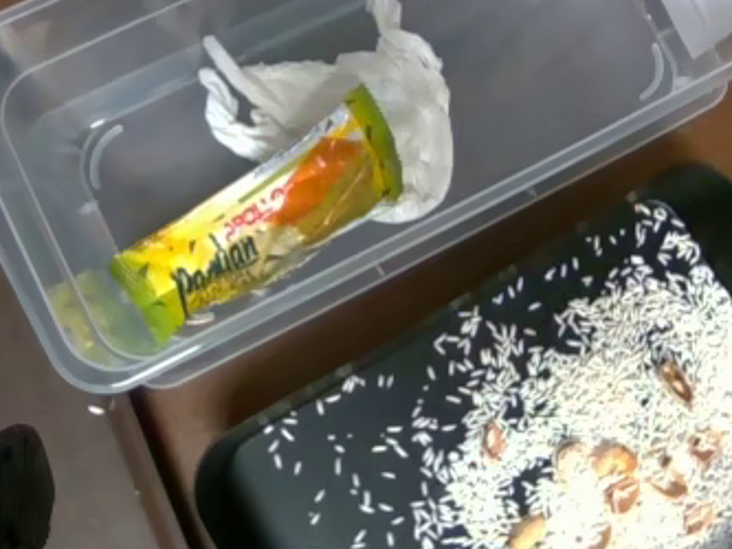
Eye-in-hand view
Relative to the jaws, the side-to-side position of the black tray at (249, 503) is 6.2 centimetres to the left.
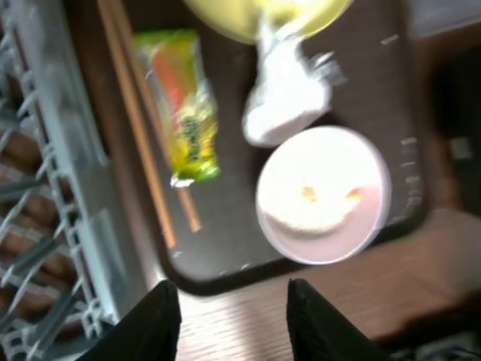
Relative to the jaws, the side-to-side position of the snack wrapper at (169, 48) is 5.3 centimetres to the left.
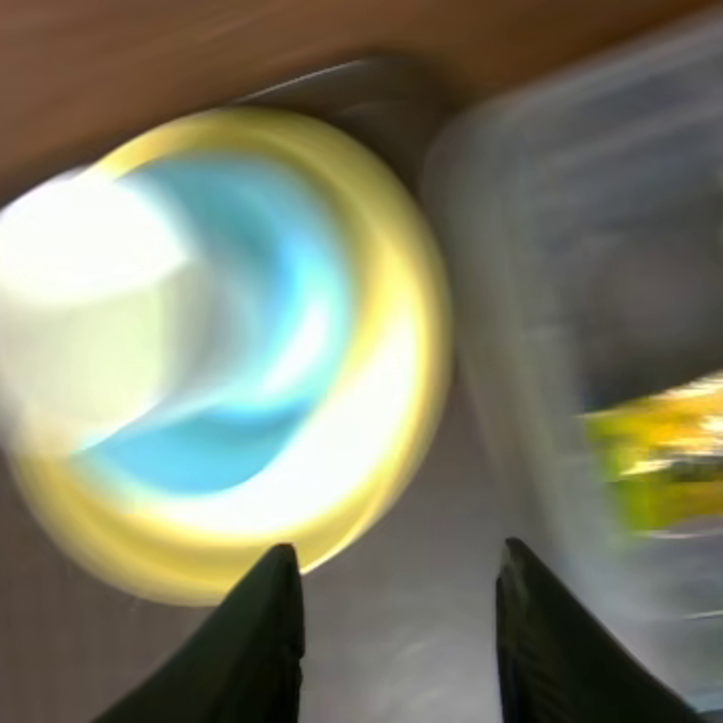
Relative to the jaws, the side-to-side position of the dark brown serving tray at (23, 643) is 16.4 centimetres to the left.
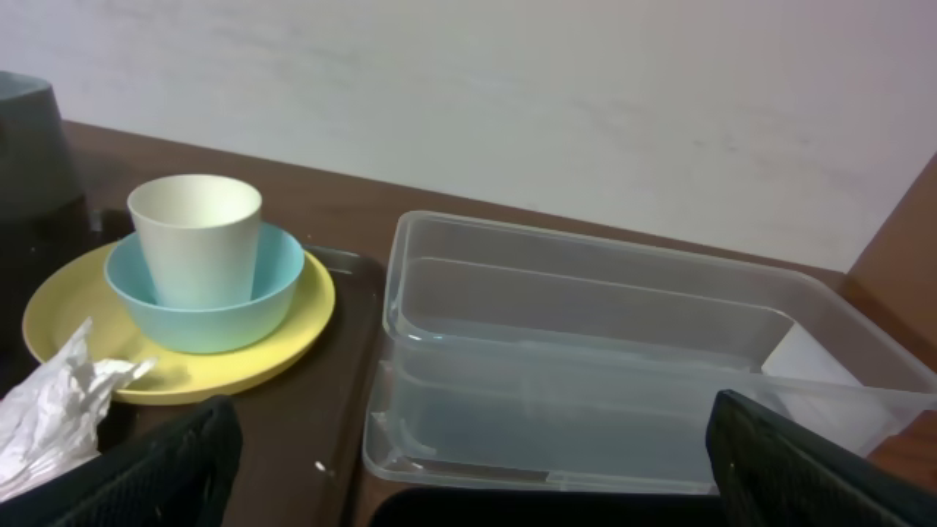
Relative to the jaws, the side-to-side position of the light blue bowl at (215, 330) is 15.4 centimetres to the left.
